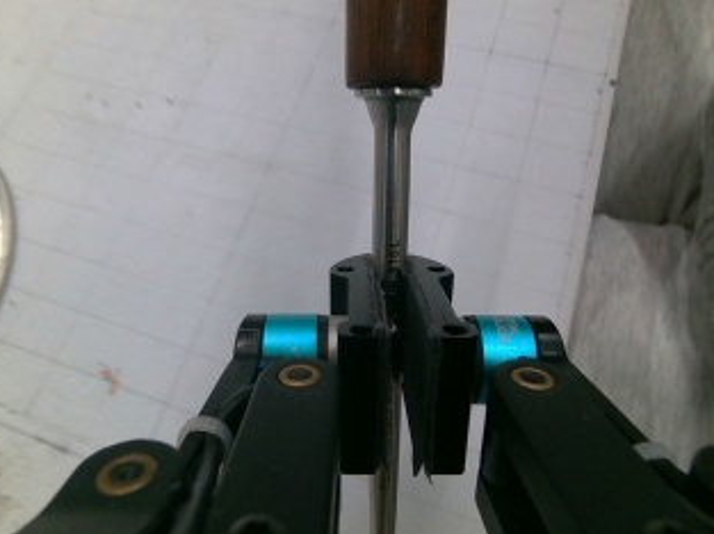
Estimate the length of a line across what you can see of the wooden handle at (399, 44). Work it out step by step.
True size ≈ 1.7 cm
Endpoints: (347, 44), (443, 44)
Apparent size = 443 − 347 = 96 px
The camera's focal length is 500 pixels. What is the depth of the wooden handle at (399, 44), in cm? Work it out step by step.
Distance = focal length × true size / apparent size = 500 × 1.7 / 96 = 8.9 cm
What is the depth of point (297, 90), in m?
0.212
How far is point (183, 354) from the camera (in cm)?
17.6
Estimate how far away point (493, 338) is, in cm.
7.9
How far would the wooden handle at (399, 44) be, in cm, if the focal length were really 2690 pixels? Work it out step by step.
Distance = focal length × true size / apparent size = 2690 × 1.7 / 96 = 47.6 cm
